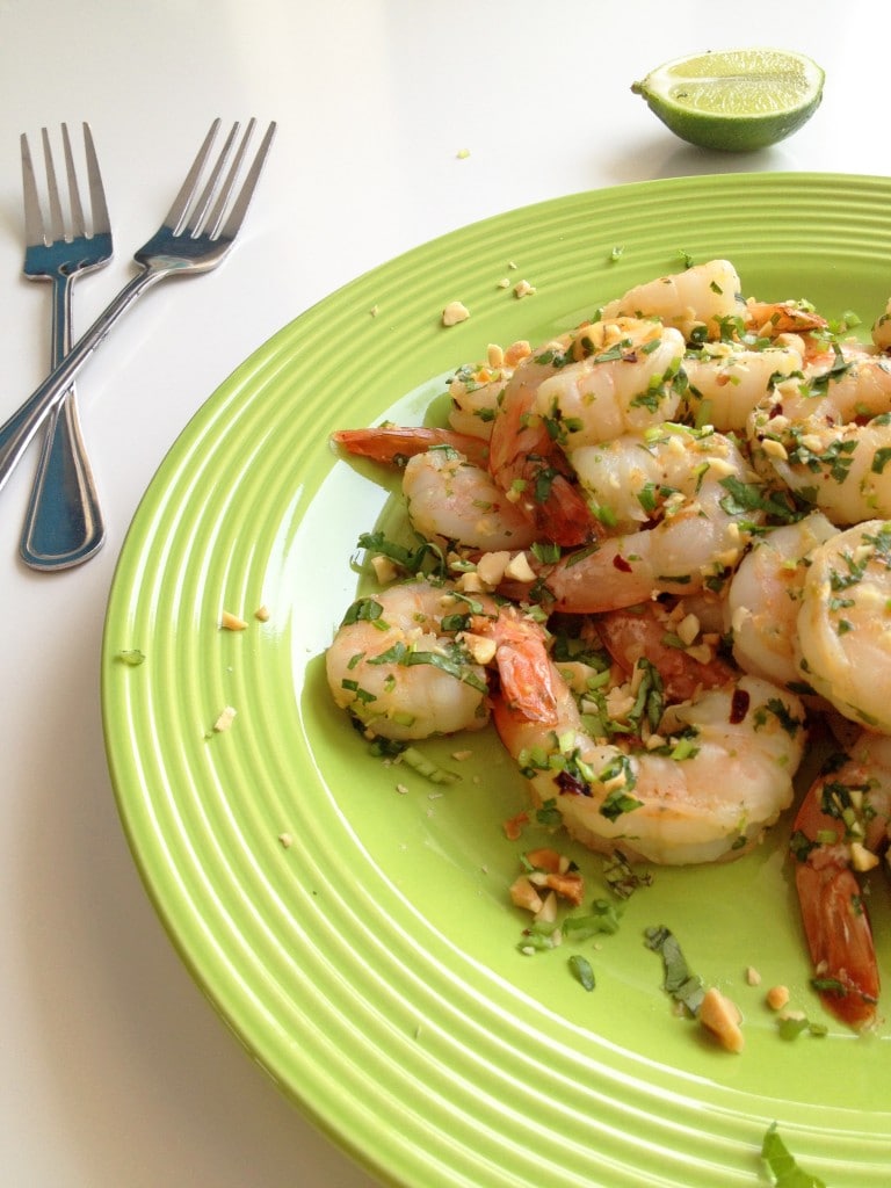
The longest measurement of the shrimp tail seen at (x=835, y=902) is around 5.5cm.
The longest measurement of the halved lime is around 5.8cm.
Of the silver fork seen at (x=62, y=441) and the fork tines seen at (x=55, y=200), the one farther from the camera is the fork tines.
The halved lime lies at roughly 51.8cm from the camera.
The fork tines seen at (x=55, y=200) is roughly 2.6cm across.
